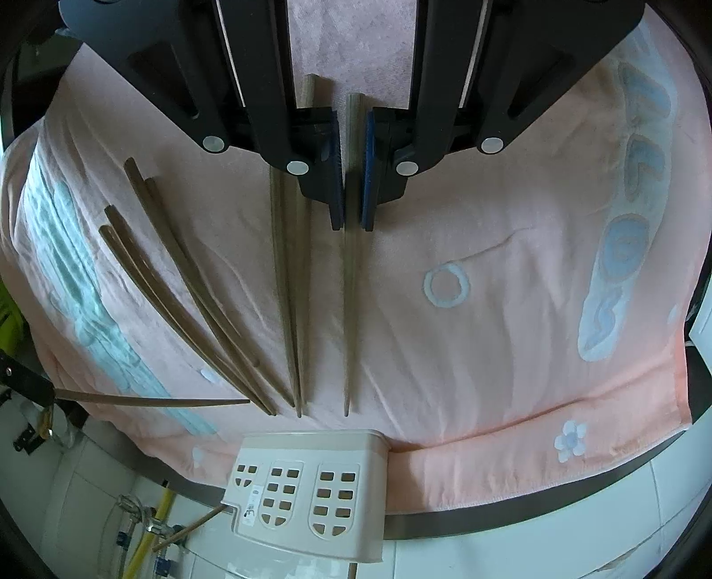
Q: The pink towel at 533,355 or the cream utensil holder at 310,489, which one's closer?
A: pink towel
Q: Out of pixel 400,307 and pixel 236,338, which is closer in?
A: pixel 400,307
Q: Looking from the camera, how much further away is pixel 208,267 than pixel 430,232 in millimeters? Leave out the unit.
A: 26
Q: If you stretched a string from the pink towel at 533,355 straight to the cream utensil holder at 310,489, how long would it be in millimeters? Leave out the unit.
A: 235
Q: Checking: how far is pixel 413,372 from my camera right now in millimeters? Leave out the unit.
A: 191
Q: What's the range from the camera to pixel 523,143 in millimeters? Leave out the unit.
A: 94
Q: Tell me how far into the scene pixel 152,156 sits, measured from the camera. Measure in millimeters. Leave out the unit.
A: 111
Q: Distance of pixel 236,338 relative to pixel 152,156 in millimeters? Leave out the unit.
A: 137
